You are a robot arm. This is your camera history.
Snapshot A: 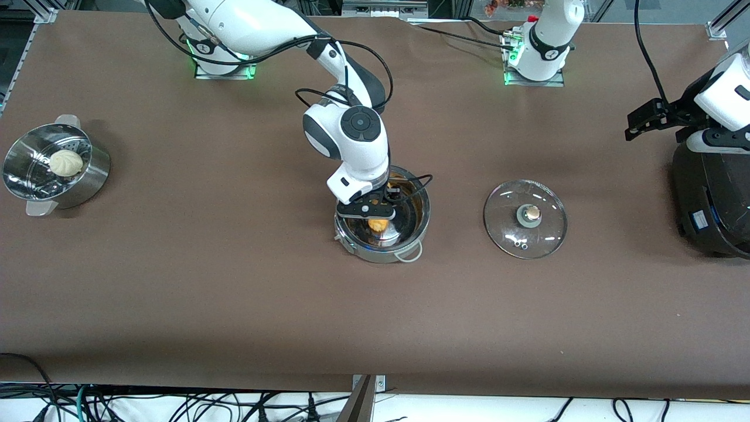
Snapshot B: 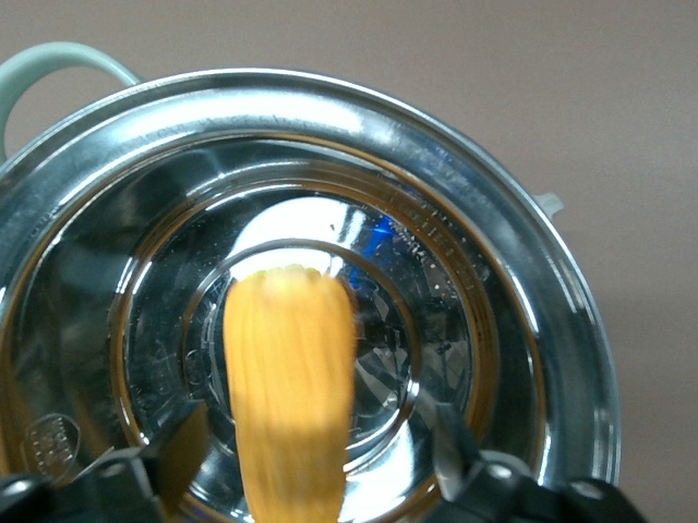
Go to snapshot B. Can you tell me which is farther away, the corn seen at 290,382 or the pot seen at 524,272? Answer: The corn
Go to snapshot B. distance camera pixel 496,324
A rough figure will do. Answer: Approx. 0.17 metres
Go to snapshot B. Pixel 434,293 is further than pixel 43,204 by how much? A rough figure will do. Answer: Approx. 0.05 metres
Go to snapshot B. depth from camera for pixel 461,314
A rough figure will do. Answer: Approx. 0.19 metres
